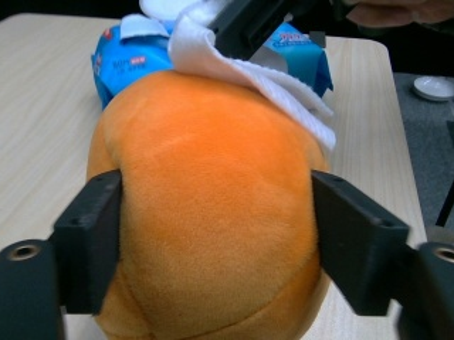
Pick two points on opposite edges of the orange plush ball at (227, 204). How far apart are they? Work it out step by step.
True size ≈ 5.2 cm
Opposite edges: (123, 206), (313, 203)
Apparent size = sqrt((313 - 123)^2 + (206 - 203)^2) = 190 px
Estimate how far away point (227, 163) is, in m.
0.079
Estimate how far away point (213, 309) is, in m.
0.073
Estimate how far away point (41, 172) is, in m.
0.265
